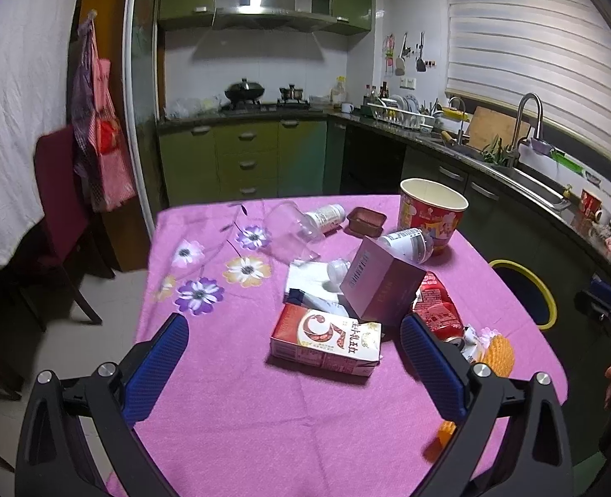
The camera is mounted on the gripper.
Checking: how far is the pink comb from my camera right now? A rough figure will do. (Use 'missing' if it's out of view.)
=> missing
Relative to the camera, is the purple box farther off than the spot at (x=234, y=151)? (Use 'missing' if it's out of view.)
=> no
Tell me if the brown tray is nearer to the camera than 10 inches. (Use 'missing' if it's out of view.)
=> no
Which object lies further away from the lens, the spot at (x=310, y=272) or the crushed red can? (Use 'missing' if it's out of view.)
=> the spot at (x=310, y=272)
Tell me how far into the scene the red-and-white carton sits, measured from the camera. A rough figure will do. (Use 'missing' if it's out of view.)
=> 10 inches
